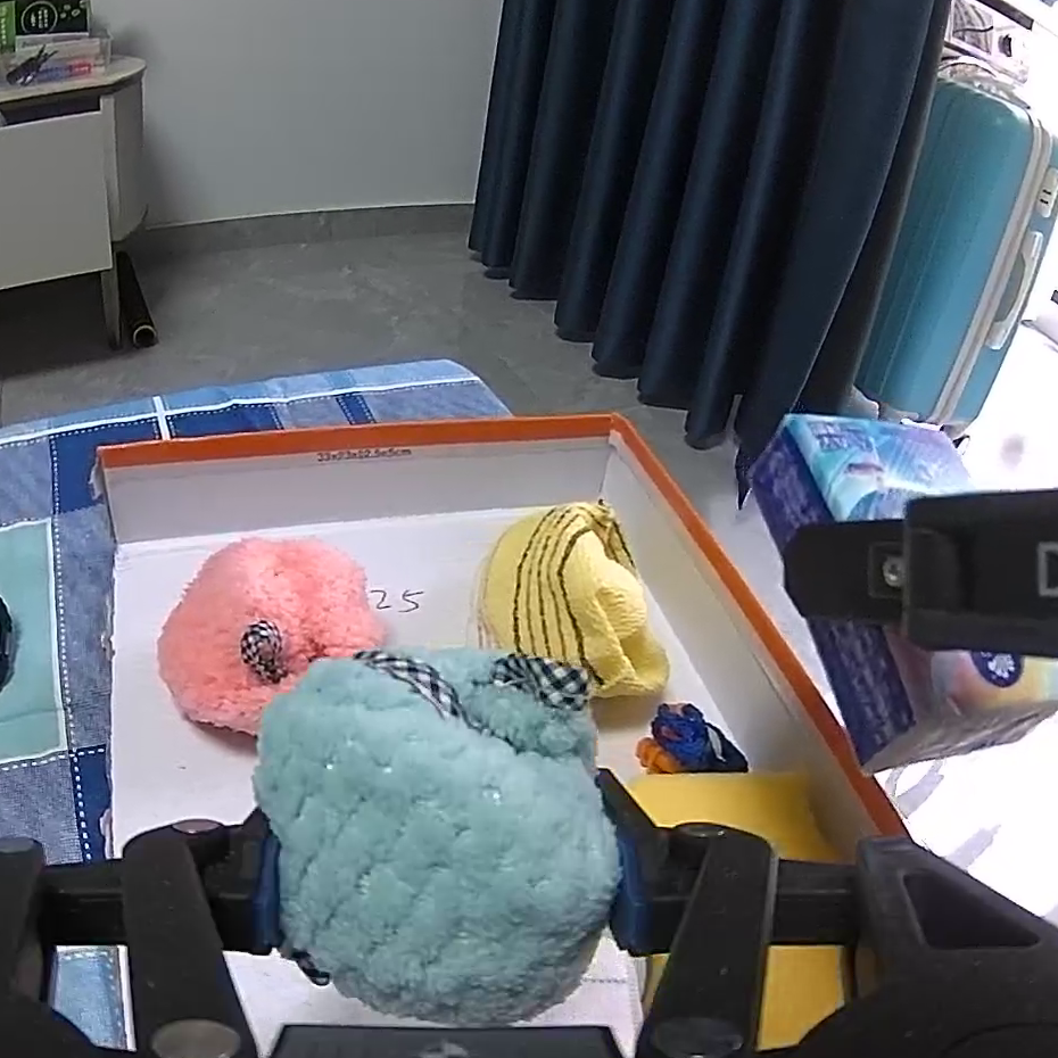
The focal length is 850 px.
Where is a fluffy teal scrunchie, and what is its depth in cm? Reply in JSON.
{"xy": [424, 792], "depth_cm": 10.1}
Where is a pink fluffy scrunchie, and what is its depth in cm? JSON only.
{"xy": [266, 606], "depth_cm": 25.9}
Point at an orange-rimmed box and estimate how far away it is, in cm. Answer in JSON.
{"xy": [418, 504], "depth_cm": 36.9}
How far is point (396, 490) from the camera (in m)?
0.363
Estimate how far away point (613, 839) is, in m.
0.106
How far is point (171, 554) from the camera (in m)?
0.342
